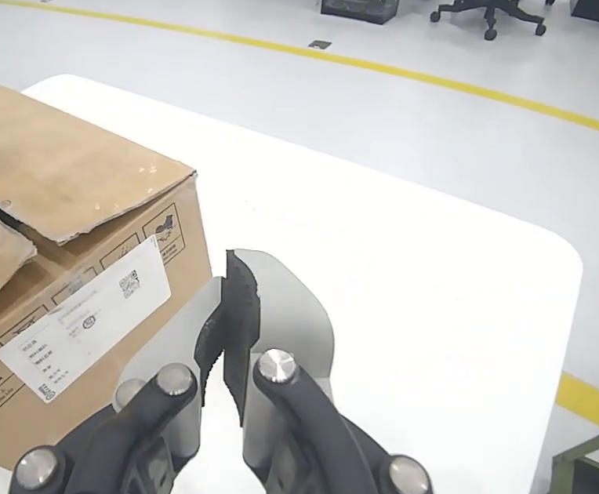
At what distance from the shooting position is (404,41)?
2491mm

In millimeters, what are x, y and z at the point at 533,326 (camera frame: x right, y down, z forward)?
(227, 79, 400)

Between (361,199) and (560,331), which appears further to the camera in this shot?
(361,199)

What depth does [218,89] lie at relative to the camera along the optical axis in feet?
6.638

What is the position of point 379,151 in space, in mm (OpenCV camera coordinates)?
(311, -395, 1695)

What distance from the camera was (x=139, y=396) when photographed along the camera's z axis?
0.074m

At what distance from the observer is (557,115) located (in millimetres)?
1972

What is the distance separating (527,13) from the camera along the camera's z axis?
2653mm

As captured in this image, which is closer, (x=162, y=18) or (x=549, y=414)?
(x=549, y=414)

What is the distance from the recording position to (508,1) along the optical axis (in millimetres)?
2640

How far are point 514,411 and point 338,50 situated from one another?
2426 millimetres

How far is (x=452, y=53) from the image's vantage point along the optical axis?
7.870 feet

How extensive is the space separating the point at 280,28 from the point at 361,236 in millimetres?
2574

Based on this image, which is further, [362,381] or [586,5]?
[586,5]

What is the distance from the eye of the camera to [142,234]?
248 millimetres

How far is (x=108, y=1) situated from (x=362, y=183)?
11.927ft

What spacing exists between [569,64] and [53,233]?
9.539 ft

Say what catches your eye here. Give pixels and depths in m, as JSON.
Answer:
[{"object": "white label", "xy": [88, 327], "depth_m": 0.239}]
